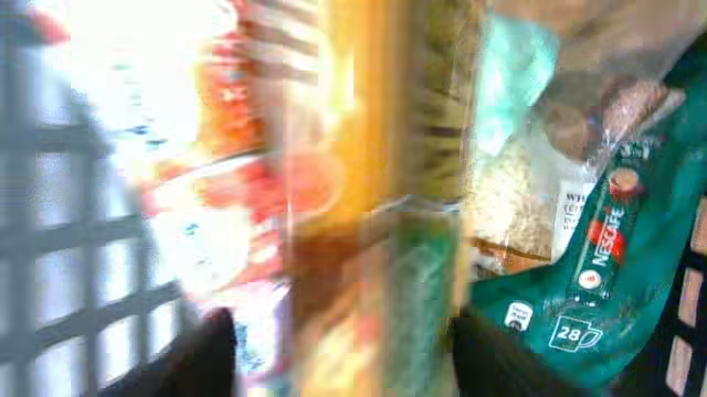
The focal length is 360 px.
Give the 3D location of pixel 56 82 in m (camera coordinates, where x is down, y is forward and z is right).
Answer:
(-0.043, 0.128, -0.108)

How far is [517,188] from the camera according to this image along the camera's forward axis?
15.4 centimetres

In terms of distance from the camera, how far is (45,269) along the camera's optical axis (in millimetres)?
135

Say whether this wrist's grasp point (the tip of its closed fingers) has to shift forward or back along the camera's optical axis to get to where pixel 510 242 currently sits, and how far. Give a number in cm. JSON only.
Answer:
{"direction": "forward", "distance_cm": 6.2}

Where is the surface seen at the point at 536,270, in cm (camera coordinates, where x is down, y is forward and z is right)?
(3.1, 15.6, 7.9)

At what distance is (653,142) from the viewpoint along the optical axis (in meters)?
0.143

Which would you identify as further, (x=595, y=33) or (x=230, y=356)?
(x=595, y=33)

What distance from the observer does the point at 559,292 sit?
155 mm

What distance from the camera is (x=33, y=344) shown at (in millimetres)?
136

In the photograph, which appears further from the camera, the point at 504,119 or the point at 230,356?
the point at 504,119

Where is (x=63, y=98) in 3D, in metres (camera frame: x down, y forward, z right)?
(-0.037, 0.131, -0.108)

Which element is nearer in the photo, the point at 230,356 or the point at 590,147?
the point at 230,356

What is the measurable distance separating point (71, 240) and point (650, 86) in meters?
0.236

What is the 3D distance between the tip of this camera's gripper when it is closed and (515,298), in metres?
0.098

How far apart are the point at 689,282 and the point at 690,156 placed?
0.067 m

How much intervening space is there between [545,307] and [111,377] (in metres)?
0.197

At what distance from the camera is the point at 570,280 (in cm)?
15.3

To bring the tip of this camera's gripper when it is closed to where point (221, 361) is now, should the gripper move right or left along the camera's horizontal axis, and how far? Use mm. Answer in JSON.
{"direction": "left", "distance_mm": 28}

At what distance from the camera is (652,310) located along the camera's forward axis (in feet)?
0.500

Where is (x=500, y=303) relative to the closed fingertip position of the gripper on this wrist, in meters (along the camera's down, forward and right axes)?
(0.014, 0.067, 0.067)

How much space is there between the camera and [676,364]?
0.175 meters

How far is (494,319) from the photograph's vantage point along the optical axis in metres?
0.164

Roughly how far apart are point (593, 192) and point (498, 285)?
5.5 cm

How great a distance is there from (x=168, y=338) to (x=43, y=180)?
95 millimetres
